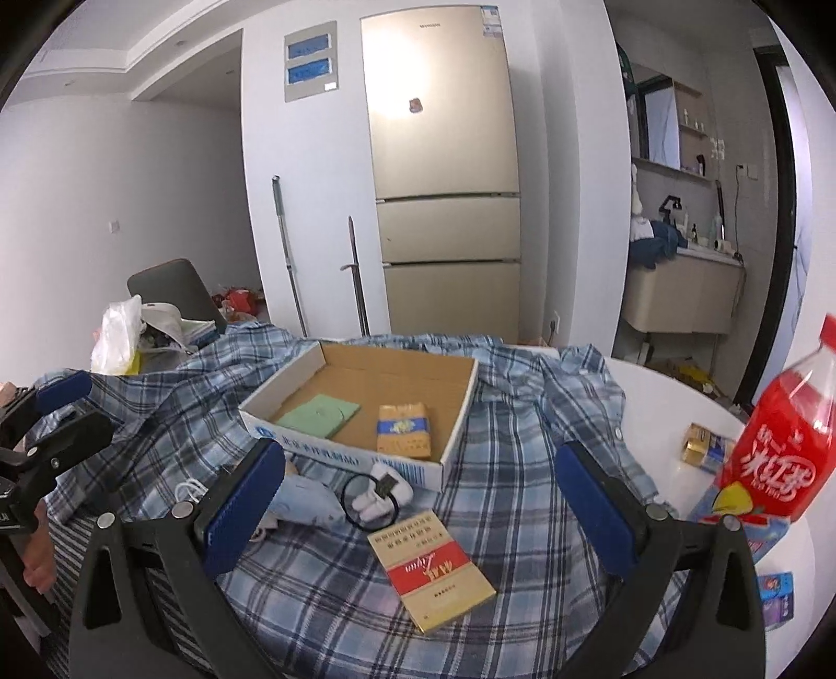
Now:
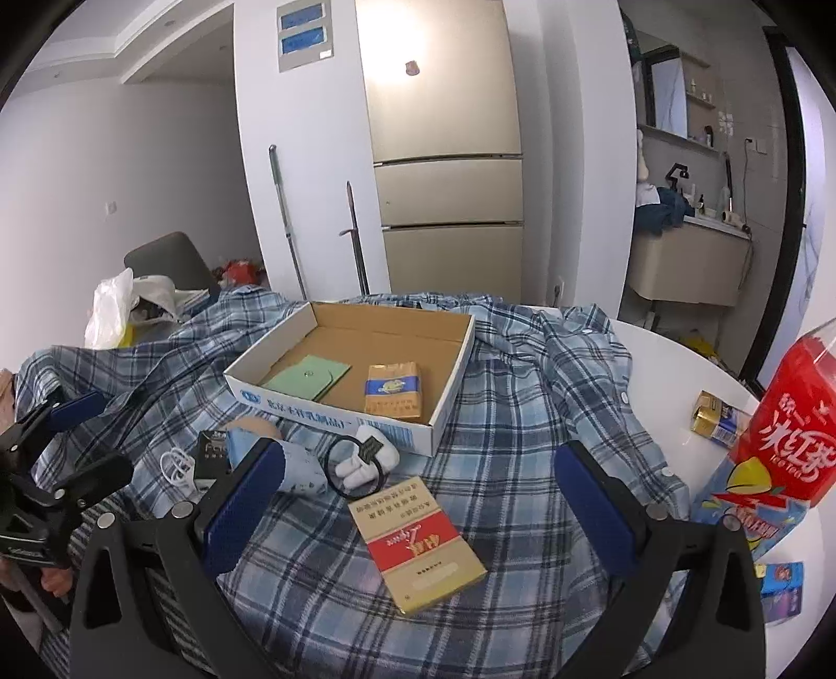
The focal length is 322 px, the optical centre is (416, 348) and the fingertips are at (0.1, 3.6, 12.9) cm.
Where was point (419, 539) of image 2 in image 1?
[434, 565]
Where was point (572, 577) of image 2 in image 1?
[573, 595]
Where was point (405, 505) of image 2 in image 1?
[420, 535]
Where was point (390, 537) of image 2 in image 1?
[407, 564]
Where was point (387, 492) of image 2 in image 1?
[403, 524]
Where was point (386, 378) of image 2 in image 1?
[396, 418]
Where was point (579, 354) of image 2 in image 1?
[576, 394]
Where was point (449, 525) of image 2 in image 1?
[460, 552]
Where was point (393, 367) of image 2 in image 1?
[402, 408]
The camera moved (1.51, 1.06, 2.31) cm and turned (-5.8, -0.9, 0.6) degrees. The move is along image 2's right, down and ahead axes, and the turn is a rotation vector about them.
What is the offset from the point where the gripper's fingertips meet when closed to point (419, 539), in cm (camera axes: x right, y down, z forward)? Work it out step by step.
In image 1: (434, 565)
Lens distortion: too large to triangulate
Depth by eye ≈ 17.5 cm
Right of the camera ≈ 0.2 cm
Down from the camera ≈ 11.9 cm
Offset = (right, down, depth) − fingertips = (0.2, 11.9, 17.5) − (0.1, 3.6, 12.9) = (0.1, 8.3, 4.6) cm
Would the fingertips close on that exact spot? no
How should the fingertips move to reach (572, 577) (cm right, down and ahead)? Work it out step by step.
In image 1: (573, 595)
Lens distortion: too large to triangulate
Depth by eye ≈ 14.5 cm
Right of the camera ≈ 9.7 cm
Down from the camera ≈ 14.3 cm
Offset = (right, down, depth) − fingertips = (9.7, 14.3, 14.5) − (0.1, 3.6, 12.9) = (9.6, 10.7, 1.6) cm
Would the fingertips close on that exact spot? no
